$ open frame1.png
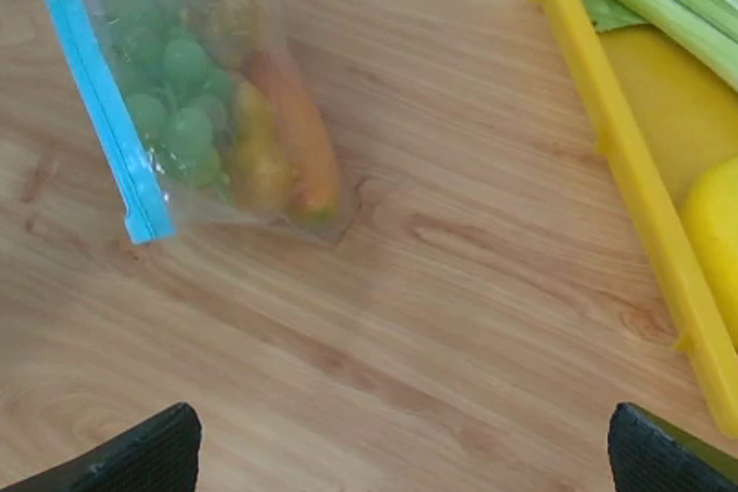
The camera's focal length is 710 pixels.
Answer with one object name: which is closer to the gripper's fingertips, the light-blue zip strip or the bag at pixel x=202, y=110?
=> The light-blue zip strip.
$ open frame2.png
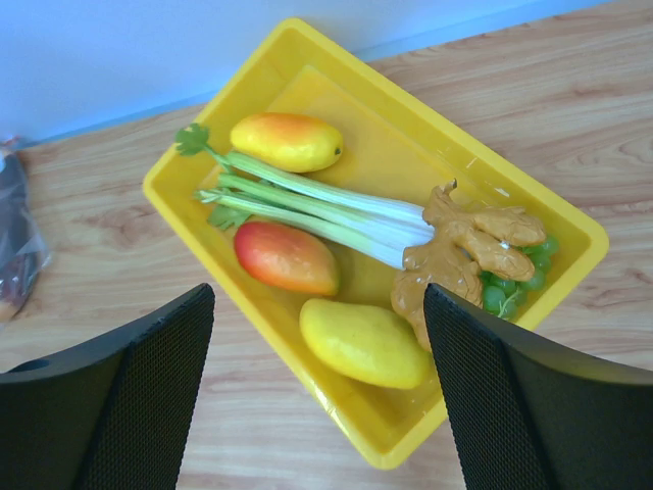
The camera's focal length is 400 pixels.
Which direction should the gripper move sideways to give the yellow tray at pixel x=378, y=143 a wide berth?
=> Left.
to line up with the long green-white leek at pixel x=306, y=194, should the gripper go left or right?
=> Left.
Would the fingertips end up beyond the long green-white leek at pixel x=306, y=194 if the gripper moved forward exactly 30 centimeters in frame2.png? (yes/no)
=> Yes.
